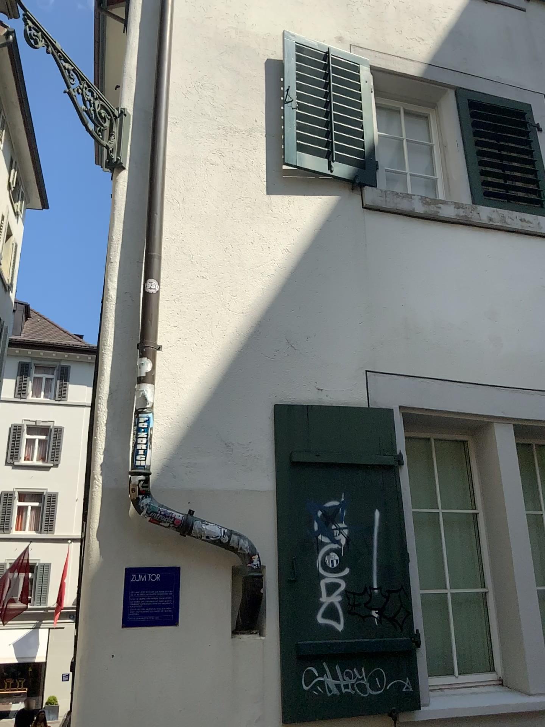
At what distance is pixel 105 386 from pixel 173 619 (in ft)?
4.18

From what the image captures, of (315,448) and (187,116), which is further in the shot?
(187,116)

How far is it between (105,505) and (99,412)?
51 centimetres

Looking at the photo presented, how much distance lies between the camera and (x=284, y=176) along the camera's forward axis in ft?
13.7

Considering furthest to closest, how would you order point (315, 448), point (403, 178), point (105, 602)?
point (403, 178) → point (315, 448) → point (105, 602)

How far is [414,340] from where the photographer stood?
13.3ft

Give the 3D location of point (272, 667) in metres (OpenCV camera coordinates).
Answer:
(-0.01, 1.57, 3.12)

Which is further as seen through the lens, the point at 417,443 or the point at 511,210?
the point at 511,210

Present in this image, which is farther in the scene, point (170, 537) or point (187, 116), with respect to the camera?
point (187, 116)

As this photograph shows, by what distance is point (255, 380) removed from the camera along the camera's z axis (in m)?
3.66

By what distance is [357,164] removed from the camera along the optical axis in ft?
14.5

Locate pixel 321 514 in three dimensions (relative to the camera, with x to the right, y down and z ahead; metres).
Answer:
(0.27, 0.87, 3.46)

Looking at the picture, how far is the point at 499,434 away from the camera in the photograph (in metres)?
4.04

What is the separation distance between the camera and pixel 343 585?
335 cm

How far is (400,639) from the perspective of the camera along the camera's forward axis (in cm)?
338

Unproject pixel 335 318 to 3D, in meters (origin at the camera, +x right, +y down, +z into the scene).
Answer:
(0.40, -0.28, 3.94)

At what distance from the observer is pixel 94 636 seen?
295 centimetres

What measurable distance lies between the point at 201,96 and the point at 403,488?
2973 mm

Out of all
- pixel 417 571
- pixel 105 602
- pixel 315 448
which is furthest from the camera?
pixel 417 571

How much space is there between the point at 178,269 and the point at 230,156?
3.16 feet

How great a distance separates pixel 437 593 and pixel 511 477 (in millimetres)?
902

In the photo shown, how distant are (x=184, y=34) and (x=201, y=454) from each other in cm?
300

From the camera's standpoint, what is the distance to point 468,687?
145 inches
